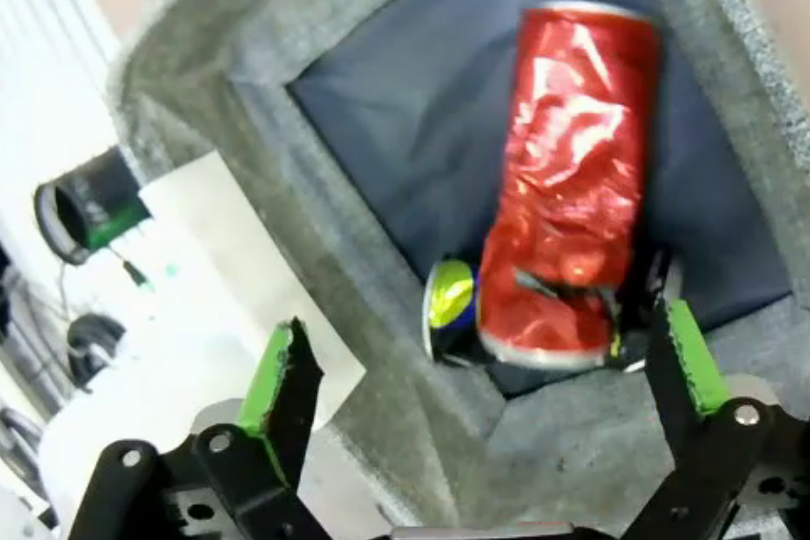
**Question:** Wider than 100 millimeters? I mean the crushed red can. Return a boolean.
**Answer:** false

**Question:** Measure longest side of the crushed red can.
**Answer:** around 125 millimeters

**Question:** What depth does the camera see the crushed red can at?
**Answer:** around 201 millimeters

